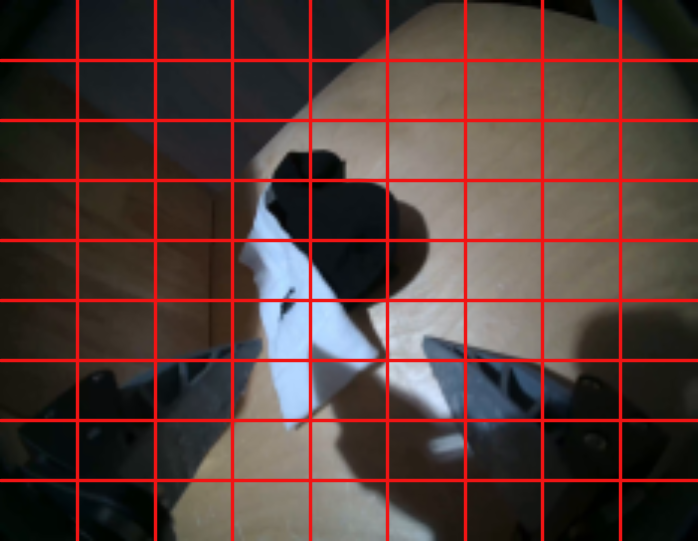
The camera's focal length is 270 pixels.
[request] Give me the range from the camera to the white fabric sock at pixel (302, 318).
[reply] 0.154 m
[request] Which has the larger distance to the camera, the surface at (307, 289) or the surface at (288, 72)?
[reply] the surface at (288, 72)
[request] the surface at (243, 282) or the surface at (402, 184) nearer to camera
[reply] the surface at (402, 184)
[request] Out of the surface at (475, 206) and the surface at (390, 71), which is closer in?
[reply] the surface at (475, 206)
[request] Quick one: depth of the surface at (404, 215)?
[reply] 0.163 m
